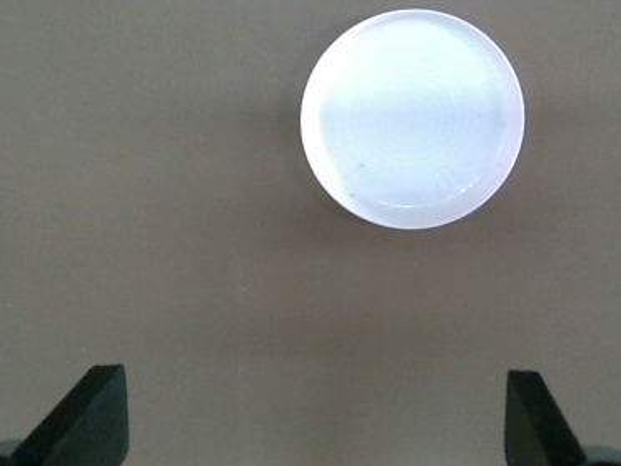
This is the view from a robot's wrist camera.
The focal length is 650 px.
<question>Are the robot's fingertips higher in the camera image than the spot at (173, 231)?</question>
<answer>No.</answer>
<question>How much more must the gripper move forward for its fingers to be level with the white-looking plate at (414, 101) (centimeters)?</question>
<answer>39.2cm more.</answer>
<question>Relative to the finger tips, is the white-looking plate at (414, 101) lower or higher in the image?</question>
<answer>In the image, the white-looking plate at (414, 101) appears higher than the finger tips.</answer>
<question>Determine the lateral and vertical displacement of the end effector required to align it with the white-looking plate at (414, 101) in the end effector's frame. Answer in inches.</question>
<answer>You'd move 2.2in right and 2.2in up.</answer>
